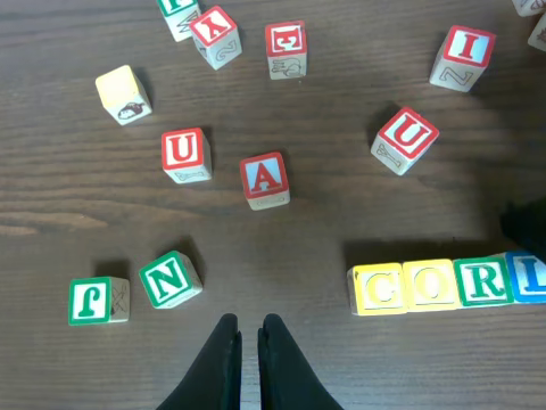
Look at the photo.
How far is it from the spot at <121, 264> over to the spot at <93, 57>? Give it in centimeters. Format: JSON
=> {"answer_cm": 19.8}
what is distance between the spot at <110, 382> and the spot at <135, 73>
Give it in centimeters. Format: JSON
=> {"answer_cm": 25.4}
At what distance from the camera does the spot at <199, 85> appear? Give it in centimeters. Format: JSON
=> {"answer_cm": 31.4}
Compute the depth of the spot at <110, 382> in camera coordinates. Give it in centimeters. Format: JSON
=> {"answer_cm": 25.3}
